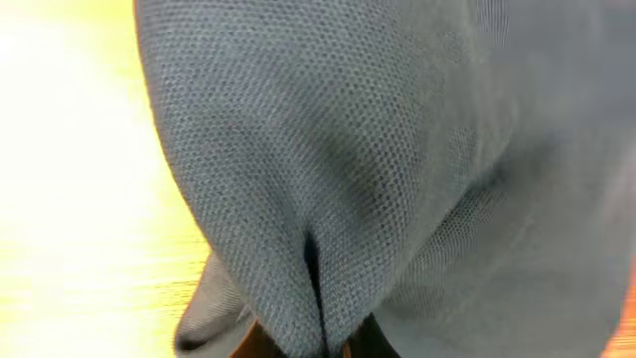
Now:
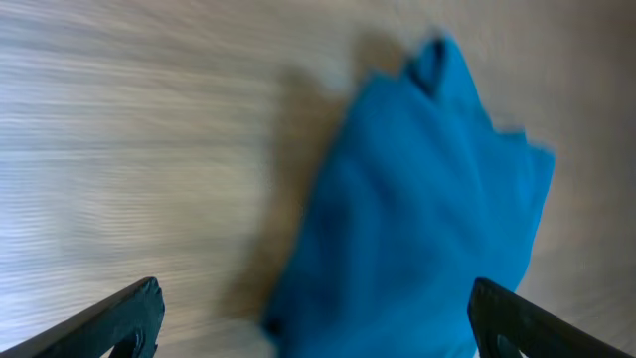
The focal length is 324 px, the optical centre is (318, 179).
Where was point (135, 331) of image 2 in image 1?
on the gripper
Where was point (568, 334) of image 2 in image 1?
on the gripper
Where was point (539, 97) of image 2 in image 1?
out of view
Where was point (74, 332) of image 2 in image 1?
on the gripper
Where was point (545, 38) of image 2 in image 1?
out of view
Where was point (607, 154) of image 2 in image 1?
out of view
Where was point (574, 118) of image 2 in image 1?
out of view
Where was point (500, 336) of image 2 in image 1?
on the gripper
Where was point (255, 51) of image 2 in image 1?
out of view
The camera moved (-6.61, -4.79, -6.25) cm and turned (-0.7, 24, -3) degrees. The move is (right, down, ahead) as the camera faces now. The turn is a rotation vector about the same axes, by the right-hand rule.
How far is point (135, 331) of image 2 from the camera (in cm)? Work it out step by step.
Match in image 1: it moves with the camera, so can't triangulate
Depth by eye ≈ 8.2 cm
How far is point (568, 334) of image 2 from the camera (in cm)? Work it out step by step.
Match in image 1: it moves with the camera, so can't triangulate
Depth by eye ≈ 6.2 cm
